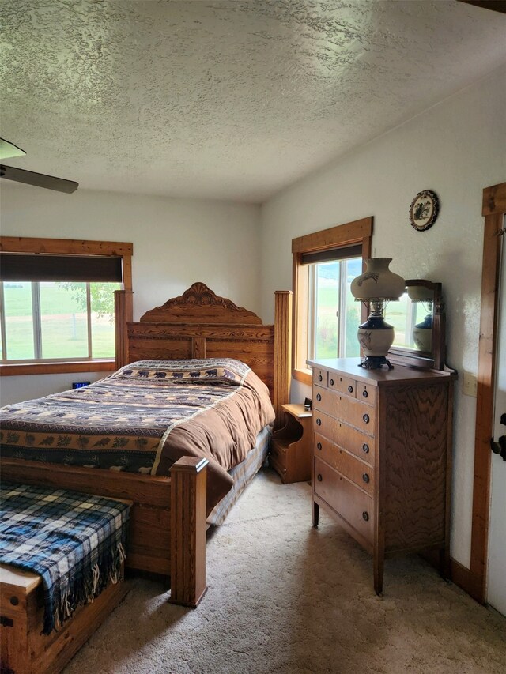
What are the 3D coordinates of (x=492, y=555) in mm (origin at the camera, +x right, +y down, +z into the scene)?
(1124, 1022, 1988)

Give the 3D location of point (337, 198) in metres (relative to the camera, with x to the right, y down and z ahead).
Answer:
(0.65, -1.07, 3.28)

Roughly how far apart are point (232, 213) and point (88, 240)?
60.9 inches

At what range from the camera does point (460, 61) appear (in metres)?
1.86

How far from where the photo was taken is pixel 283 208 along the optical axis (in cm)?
420

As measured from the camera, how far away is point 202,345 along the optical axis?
4066 millimetres

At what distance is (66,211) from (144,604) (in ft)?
12.0

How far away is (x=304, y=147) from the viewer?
298 cm

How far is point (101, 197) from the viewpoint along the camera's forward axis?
4344mm

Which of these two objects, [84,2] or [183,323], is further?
[183,323]

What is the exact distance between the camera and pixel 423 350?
7.77ft

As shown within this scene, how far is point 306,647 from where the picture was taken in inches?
68.9

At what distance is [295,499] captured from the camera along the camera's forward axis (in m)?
3.05

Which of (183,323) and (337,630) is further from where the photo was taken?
(183,323)

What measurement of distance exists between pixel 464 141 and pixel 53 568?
263cm

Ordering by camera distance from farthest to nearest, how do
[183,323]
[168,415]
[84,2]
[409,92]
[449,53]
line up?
[183,323] → [168,415] → [409,92] → [449,53] → [84,2]

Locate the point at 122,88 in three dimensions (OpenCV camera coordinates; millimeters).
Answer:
(-652, -1248, 2127)

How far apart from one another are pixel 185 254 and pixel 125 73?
266 centimetres

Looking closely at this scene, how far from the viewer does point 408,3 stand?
1504 mm

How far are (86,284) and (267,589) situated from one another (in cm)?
354

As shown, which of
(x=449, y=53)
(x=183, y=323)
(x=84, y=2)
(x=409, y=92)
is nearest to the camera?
(x=84, y=2)

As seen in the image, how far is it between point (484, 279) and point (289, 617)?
180 cm

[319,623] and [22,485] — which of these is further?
[22,485]
